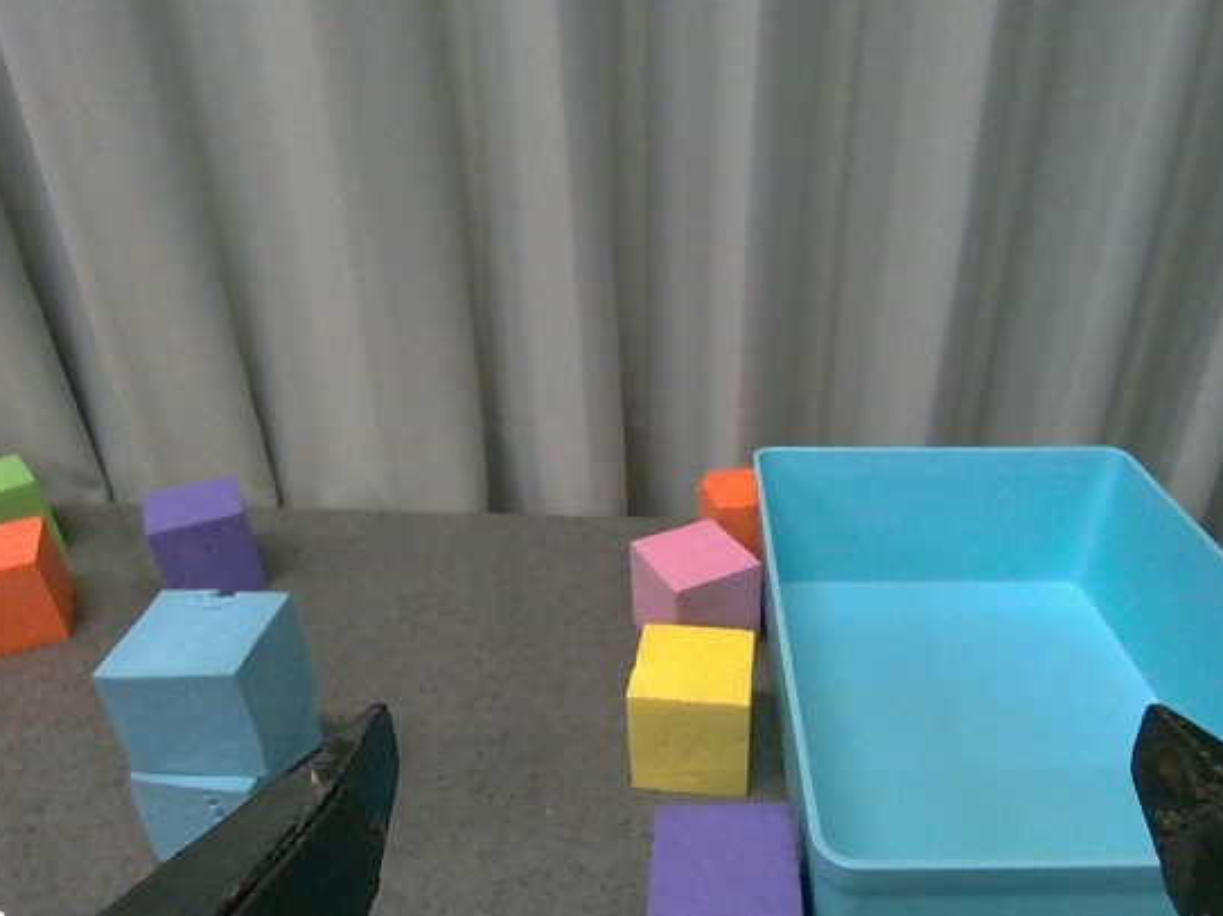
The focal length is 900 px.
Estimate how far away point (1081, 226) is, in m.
0.62
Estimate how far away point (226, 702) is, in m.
0.38
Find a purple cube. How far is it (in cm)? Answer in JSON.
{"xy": [725, 890], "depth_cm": 34.2}
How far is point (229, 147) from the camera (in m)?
0.61
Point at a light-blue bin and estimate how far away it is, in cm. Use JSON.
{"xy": [984, 608], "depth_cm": 60.1}
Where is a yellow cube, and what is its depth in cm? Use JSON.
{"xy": [689, 687], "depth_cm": 43.5}
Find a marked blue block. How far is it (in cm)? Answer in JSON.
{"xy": [208, 684], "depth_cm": 37.4}
